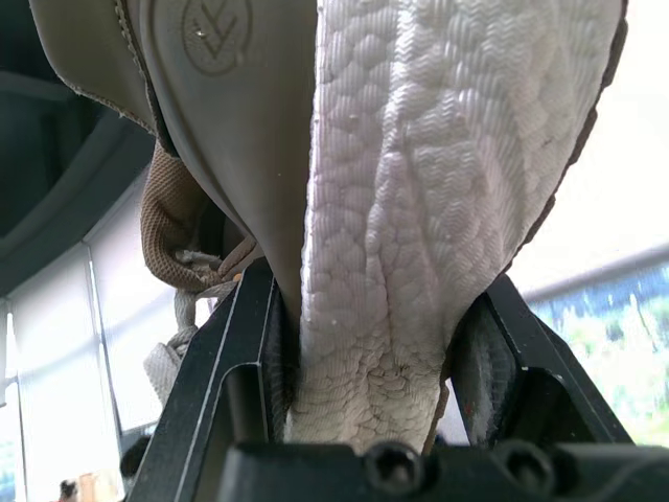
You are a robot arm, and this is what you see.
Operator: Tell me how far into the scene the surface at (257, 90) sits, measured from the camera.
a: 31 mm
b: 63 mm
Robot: b
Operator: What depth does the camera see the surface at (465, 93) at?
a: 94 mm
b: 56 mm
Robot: b
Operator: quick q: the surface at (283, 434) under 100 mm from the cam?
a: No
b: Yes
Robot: b
